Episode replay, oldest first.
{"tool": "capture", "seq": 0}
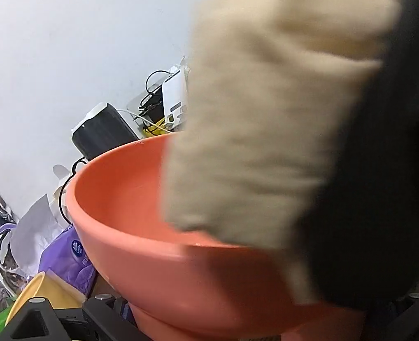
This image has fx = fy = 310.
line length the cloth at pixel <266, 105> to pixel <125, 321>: 3 in
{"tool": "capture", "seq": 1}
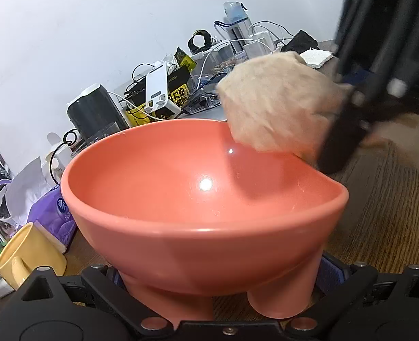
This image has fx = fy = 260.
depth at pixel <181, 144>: 7 in
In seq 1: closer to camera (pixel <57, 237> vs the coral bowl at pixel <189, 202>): The coral bowl at pixel <189, 202>
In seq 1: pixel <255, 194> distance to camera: 6 in
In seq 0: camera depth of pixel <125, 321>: 3 in
